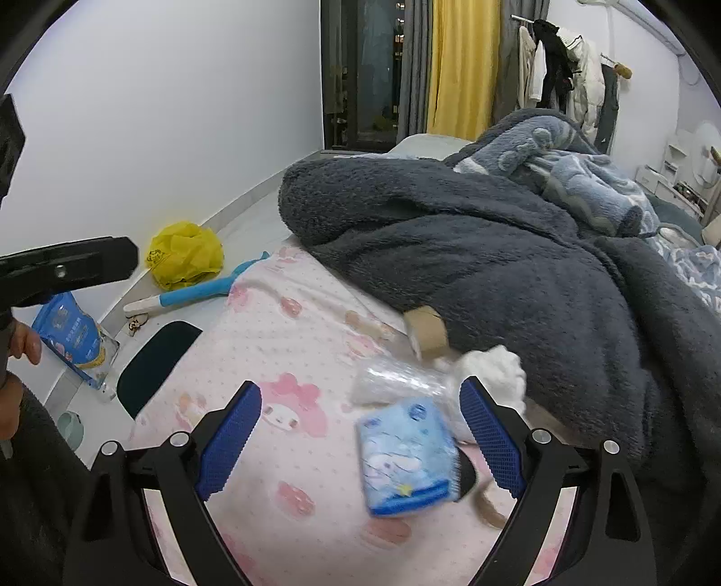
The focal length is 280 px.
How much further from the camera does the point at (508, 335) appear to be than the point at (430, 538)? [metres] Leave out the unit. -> 0.07
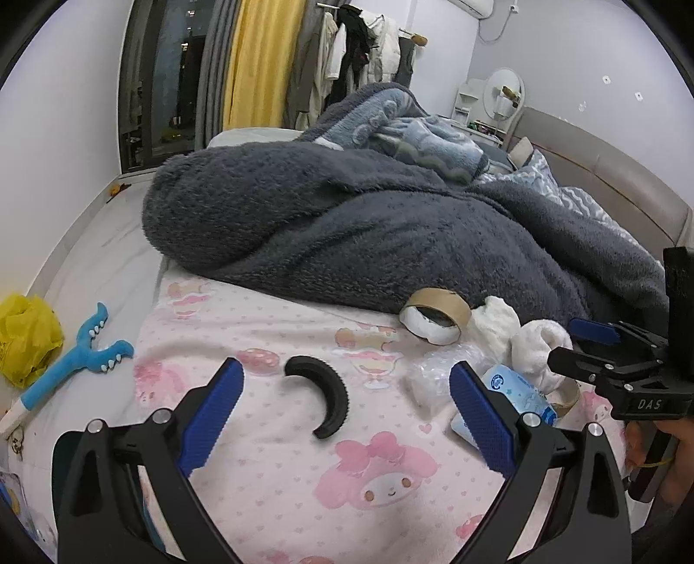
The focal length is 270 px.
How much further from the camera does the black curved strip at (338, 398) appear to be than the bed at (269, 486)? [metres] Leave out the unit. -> 0.04
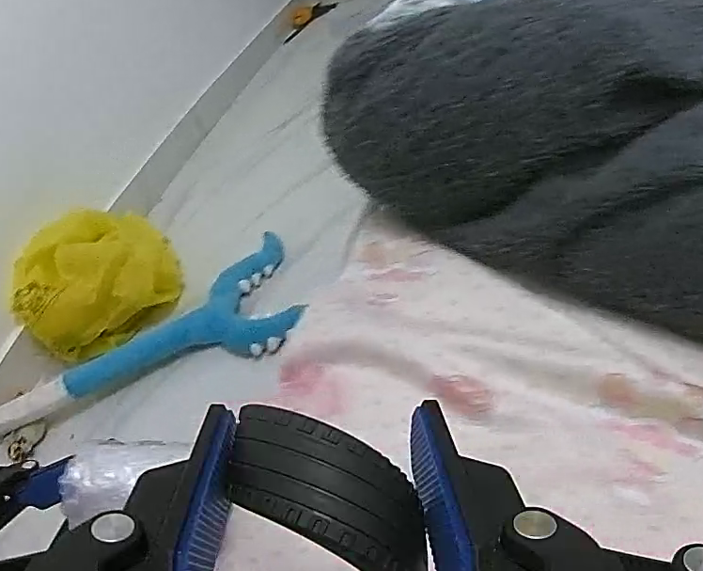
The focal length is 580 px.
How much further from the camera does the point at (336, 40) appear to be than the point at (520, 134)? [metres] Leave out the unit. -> 1.55
